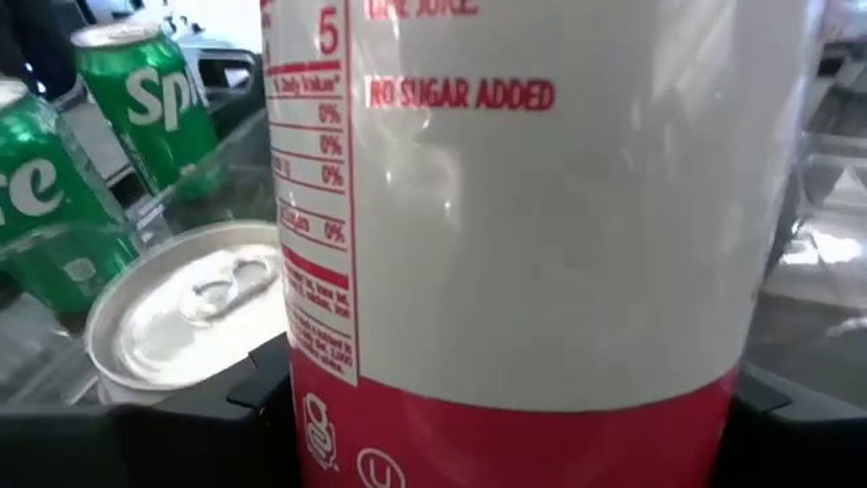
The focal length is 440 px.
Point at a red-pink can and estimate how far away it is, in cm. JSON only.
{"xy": [542, 231], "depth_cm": 4.6}
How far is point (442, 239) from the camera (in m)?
0.047
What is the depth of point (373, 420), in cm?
5.6
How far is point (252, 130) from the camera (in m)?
0.383
